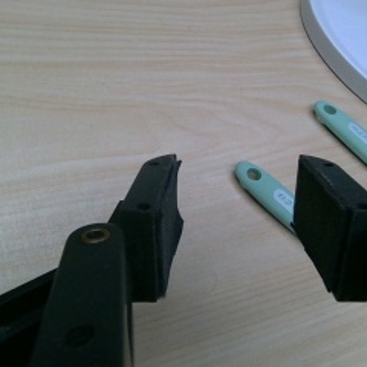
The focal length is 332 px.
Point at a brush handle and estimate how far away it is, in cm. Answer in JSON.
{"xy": [266, 188], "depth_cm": 15.1}
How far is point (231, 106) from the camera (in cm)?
18.2
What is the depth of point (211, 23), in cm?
21.5
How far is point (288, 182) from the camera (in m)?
0.165
